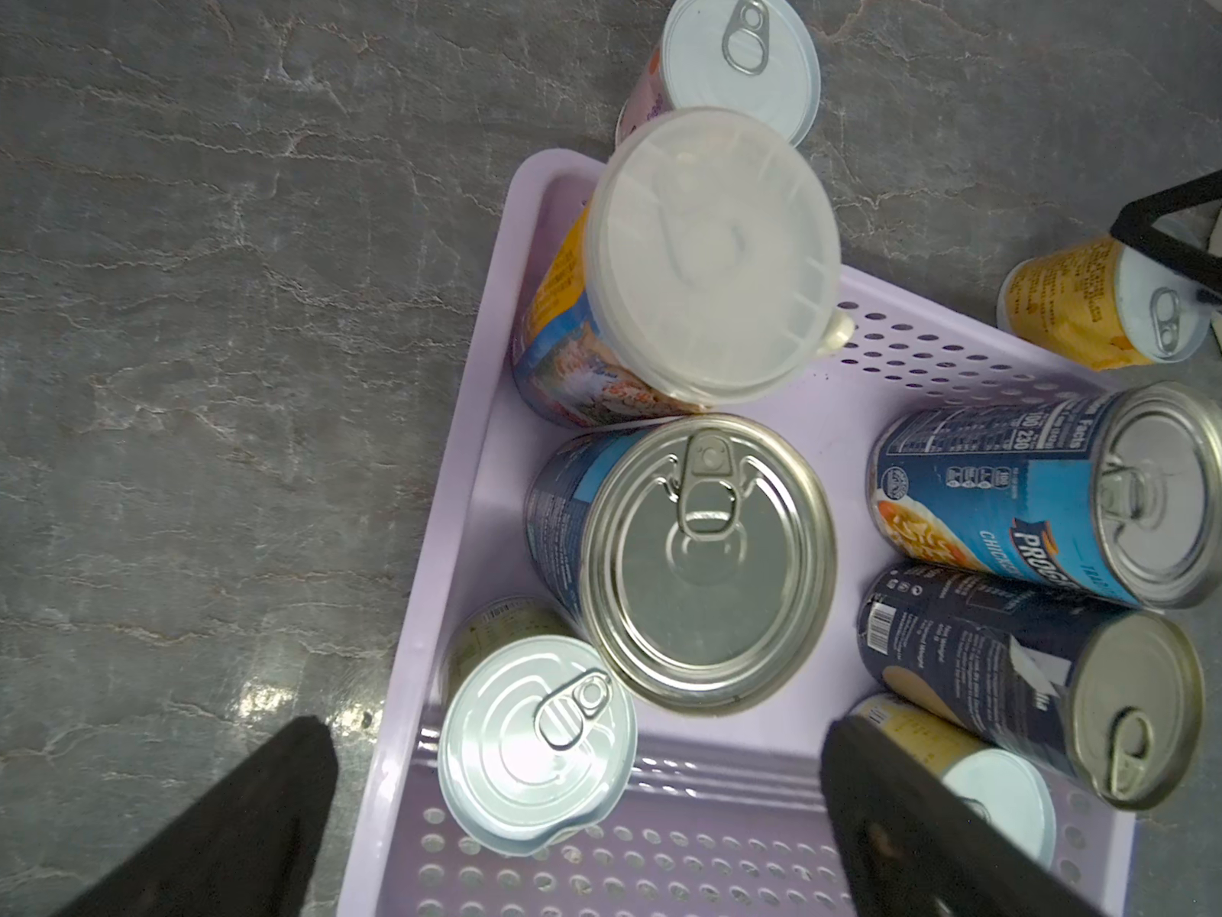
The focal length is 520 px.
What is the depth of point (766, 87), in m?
0.222
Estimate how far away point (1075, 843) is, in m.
0.240
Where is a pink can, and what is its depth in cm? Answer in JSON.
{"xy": [733, 55], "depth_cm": 21.9}
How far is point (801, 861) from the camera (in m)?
0.254
